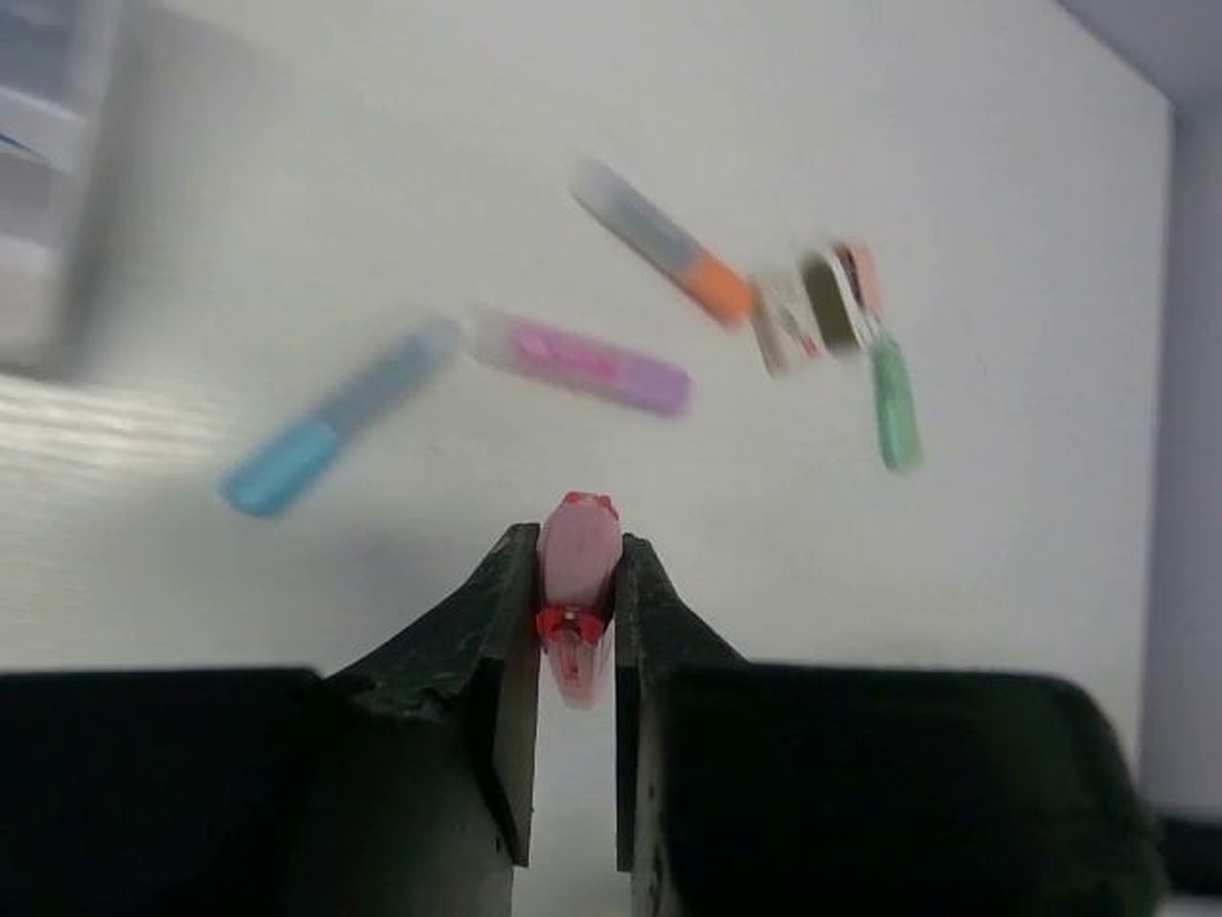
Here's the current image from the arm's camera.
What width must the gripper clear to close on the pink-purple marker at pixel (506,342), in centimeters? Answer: About 2.5 cm.
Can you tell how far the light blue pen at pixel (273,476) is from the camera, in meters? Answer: About 0.289 m.
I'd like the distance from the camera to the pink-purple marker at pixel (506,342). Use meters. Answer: About 0.347 m.
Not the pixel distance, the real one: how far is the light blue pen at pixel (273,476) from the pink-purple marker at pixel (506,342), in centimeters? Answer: About 11.8 cm.
